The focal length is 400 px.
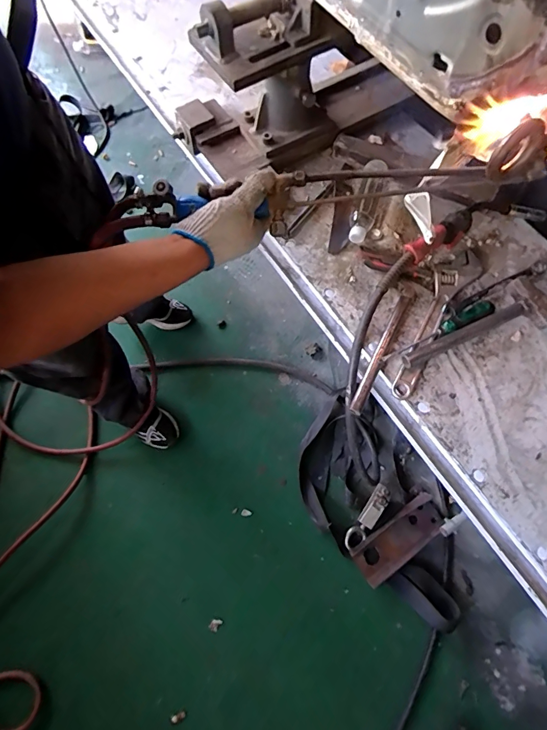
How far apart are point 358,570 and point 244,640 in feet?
1.239

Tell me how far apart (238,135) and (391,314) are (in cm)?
58.3

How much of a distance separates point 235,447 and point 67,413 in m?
0.557

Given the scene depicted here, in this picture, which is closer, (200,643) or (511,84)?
(511,84)

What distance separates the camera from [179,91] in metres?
1.067

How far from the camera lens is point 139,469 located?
122.0 centimetres

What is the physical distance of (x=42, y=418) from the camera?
126.4 cm

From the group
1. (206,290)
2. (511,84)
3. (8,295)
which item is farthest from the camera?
(206,290)

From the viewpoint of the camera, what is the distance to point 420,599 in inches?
41.68

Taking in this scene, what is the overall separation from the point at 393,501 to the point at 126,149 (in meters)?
1.704

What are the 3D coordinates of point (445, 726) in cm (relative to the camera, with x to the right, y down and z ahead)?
(42.1, 88.2, 98.6)

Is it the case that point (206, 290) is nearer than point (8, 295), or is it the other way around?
point (8, 295)

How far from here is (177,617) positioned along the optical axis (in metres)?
1.178

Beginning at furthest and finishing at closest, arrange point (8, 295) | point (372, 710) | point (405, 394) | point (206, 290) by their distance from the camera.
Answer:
point (206, 290) → point (372, 710) → point (405, 394) → point (8, 295)

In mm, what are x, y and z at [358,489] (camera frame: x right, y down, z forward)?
(252, 370, 1198)

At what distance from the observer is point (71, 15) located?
198.7 centimetres

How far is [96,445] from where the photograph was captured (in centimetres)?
121.5

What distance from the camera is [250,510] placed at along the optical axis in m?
1.178

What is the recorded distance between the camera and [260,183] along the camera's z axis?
497 mm

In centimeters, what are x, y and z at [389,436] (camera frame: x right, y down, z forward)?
(35.9, 22.2, 124.8)

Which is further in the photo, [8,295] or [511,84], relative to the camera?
[511,84]

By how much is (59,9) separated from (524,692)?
3177 mm

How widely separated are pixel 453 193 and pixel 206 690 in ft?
4.463
